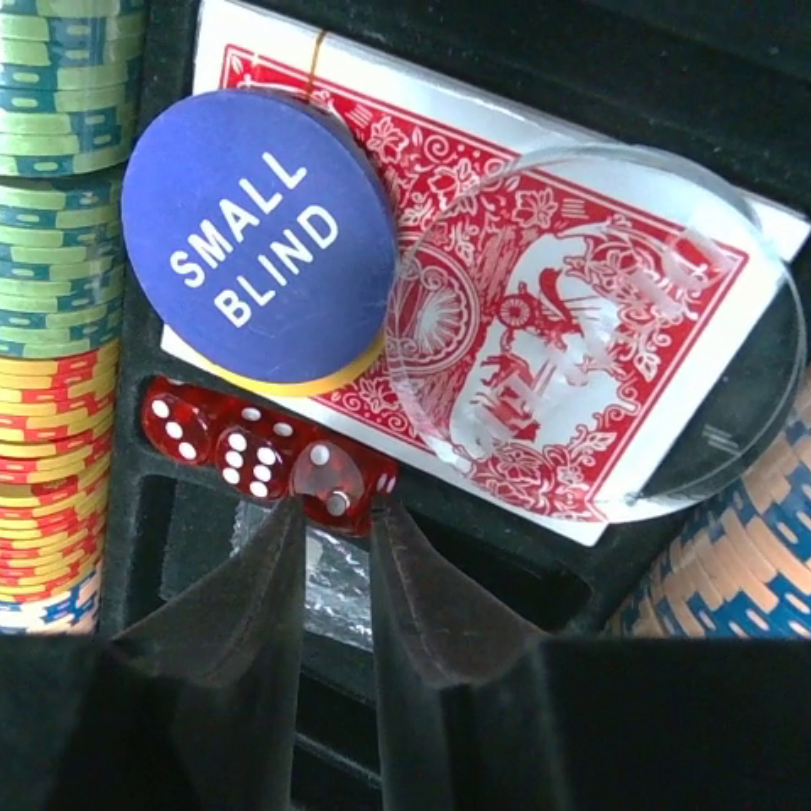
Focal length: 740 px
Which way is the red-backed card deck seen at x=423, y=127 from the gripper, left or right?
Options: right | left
right
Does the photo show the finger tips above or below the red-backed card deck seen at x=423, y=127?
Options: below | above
below
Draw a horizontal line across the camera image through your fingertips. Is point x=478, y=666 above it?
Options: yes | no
no
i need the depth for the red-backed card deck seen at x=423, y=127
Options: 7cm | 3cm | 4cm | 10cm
10cm
